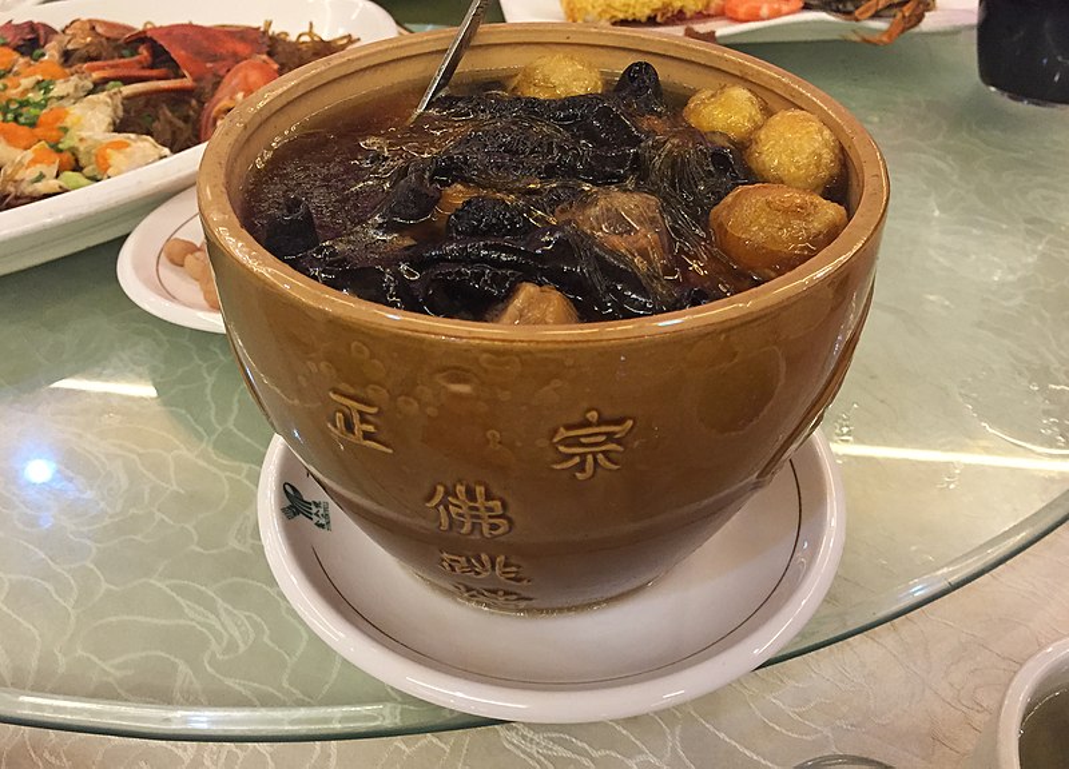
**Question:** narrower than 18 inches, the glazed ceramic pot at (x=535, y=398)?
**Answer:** yes

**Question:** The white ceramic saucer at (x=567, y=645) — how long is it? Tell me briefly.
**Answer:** I'd guess 8.5 inches.

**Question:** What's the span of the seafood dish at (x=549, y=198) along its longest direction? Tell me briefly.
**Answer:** Around 9.8 inches, longest side.

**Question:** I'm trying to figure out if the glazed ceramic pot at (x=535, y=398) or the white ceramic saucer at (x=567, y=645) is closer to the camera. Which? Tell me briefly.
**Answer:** the glazed ceramic pot

